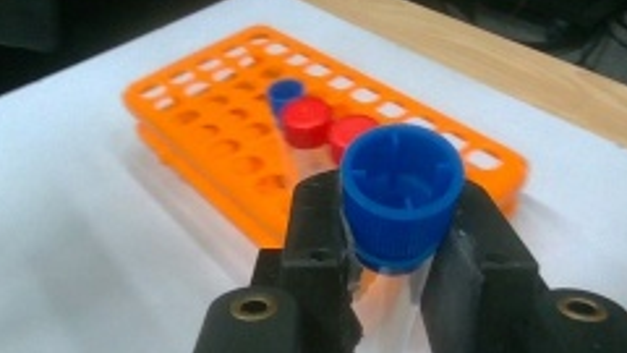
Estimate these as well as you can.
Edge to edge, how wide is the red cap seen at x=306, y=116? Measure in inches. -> Close to 0.7 in.
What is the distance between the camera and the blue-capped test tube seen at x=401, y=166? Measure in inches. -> Approximately 3.4 in.
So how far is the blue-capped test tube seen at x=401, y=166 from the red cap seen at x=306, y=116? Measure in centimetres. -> Around 13.7 cm, point to point.
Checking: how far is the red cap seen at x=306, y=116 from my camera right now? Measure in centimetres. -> About 21.8 cm.
